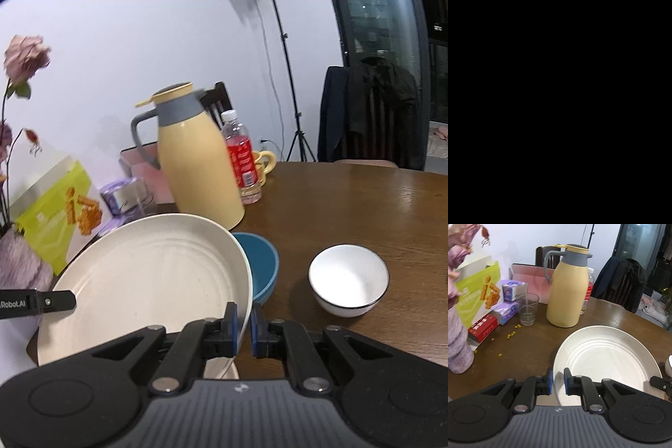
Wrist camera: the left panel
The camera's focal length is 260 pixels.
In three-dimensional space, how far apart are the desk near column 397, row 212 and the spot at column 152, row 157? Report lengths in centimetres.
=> 52.6 centimeters
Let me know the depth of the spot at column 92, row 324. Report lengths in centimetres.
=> 18.0 centimeters
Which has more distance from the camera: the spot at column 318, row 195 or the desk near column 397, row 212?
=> The spot at column 318, row 195
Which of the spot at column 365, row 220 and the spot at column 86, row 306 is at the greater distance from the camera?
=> The spot at column 365, row 220
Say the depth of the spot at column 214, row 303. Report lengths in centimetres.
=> 16.5 centimeters
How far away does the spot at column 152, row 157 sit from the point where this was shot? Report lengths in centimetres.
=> 49.7 centimeters
